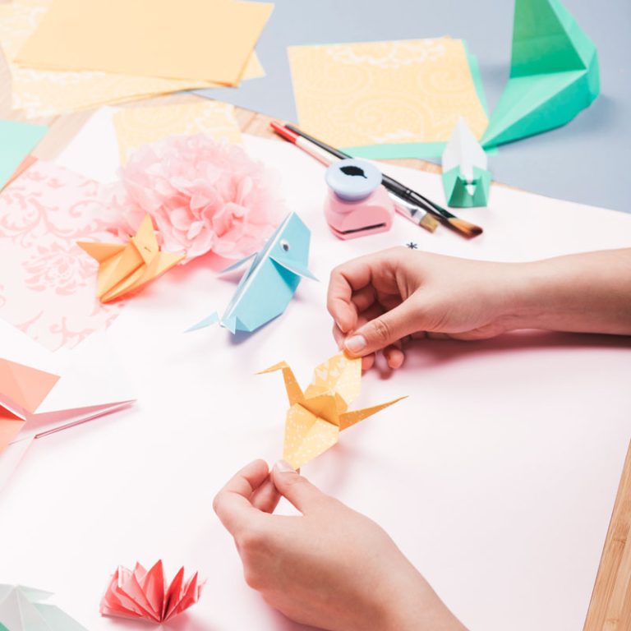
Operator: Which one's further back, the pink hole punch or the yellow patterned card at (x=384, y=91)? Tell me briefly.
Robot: Probably the yellow patterned card.
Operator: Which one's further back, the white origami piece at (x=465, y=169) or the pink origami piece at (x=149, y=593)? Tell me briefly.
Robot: Probably the white origami piece.
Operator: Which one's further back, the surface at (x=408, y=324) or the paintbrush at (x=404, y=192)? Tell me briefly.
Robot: Probably the paintbrush at (x=404, y=192).
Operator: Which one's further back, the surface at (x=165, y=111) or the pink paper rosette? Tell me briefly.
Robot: Probably the surface at (x=165, y=111).
